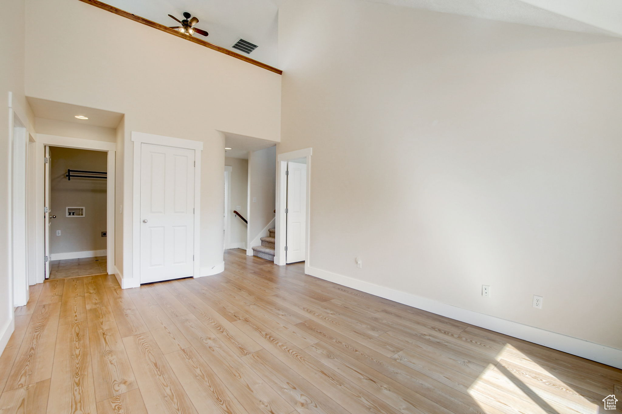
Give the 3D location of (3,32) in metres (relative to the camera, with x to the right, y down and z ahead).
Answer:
(-2.50, -1.42, 2.28)

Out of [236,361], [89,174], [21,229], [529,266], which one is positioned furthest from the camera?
[89,174]

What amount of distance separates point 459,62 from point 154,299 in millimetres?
4397

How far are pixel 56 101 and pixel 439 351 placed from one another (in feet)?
15.8

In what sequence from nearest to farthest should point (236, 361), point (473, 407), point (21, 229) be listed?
1. point (473, 407)
2. point (236, 361)
3. point (21, 229)

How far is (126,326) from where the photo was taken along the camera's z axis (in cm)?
271

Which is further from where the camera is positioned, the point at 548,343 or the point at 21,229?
the point at 21,229

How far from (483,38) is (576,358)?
116 inches

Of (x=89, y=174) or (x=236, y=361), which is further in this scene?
(x=89, y=174)

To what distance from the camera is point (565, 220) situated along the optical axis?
7.68 ft

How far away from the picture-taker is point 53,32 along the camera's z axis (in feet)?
10.7

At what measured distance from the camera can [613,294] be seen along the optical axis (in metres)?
2.16

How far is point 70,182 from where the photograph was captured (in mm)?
5738

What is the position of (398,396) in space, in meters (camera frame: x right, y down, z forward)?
(0.55, 1.20, 1.77)

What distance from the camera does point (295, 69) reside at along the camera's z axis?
505 cm

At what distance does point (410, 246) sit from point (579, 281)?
1458 millimetres

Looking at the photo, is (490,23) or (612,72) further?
(490,23)

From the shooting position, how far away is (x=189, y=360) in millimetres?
2154

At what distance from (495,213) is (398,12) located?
2646 mm

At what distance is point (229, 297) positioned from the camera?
3582 millimetres

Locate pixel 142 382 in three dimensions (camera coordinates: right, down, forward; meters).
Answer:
(-1.13, 1.17, 1.88)

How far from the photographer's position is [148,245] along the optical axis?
13.1 ft

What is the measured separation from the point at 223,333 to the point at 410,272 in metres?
2.17
